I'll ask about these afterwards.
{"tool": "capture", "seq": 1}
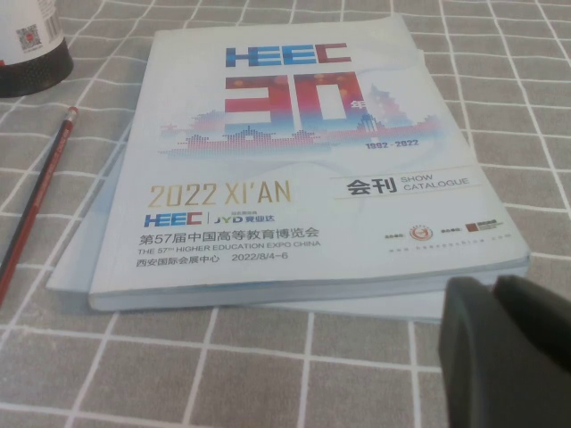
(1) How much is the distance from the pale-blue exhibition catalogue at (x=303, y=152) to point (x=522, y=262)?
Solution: 0.139 m.
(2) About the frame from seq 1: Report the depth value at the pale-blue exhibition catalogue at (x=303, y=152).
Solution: 0.335 m.
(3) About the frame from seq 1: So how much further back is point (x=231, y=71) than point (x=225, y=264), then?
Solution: 0.142 m.
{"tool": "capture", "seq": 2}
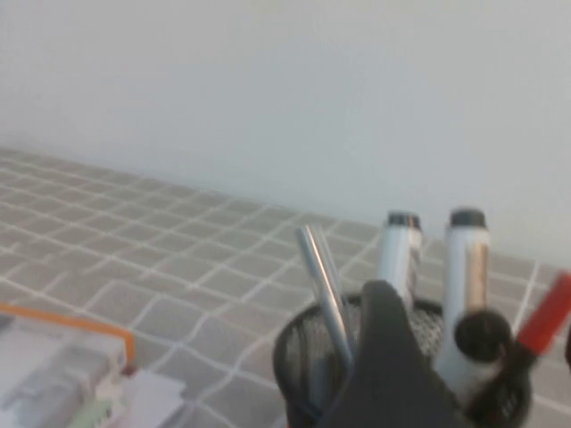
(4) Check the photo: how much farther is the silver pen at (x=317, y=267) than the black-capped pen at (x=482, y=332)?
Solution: 0.051 m.
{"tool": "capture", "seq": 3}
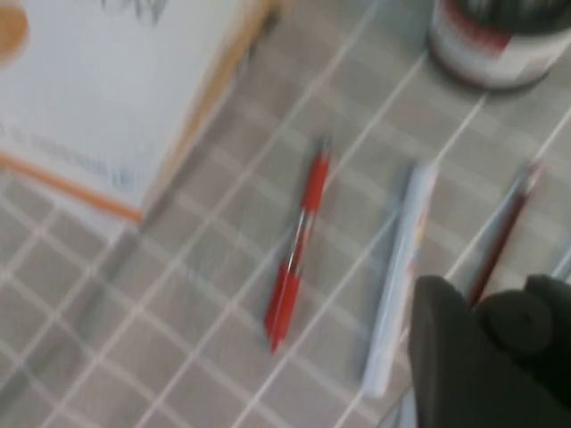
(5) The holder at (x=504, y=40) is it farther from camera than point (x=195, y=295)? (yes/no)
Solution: No.
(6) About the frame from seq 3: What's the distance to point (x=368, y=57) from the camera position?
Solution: 0.362 m.
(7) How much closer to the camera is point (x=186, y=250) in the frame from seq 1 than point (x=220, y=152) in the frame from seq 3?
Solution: 0.087 m.
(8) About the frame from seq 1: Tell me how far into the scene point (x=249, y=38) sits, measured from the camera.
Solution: 0.448 m.
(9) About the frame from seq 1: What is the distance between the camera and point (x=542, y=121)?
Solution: 0.385 m.
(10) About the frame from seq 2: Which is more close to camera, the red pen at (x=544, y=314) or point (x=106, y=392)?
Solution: The red pen at (x=544, y=314).
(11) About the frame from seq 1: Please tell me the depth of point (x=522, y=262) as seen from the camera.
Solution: 0.268 m.
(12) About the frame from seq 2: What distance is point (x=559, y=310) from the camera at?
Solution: 0.176 m.
